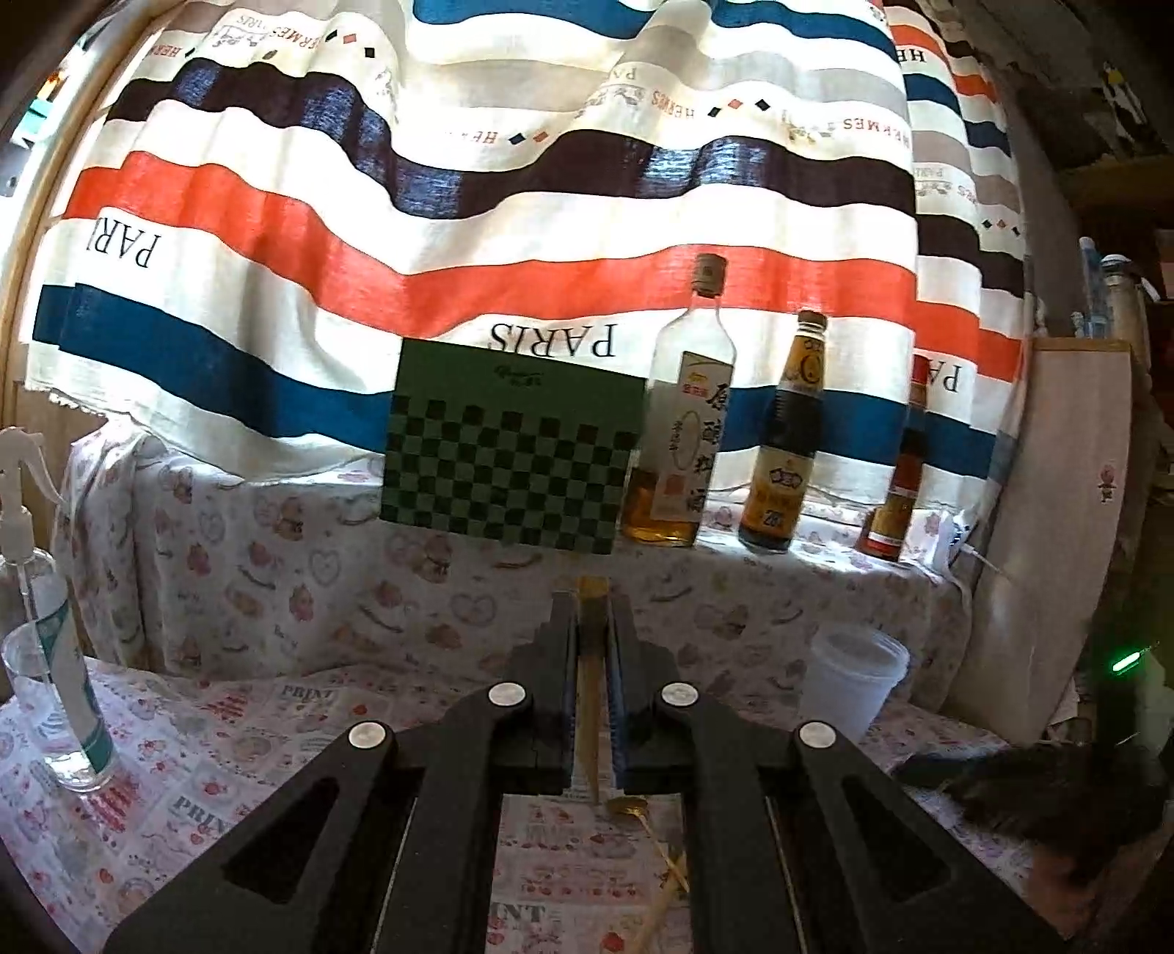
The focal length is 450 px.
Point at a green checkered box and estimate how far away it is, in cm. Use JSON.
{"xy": [513, 456], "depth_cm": 30.7}
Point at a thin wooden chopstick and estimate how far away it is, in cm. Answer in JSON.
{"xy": [591, 646], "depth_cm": 10.5}
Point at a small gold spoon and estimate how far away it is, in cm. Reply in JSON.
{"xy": [628, 807], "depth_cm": 24.7}
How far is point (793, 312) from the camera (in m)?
0.399
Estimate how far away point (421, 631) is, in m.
0.342
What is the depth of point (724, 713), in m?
0.070
